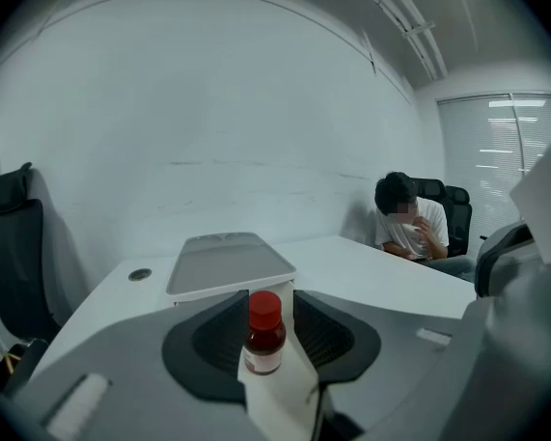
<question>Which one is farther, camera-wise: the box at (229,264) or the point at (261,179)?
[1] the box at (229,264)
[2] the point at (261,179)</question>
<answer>2</answer>
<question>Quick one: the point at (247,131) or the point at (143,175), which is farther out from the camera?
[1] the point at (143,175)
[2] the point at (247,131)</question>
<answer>2</answer>
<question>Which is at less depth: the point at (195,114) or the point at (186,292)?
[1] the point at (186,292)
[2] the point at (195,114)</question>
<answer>1</answer>
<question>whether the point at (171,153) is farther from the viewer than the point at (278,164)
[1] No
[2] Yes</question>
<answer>1</answer>
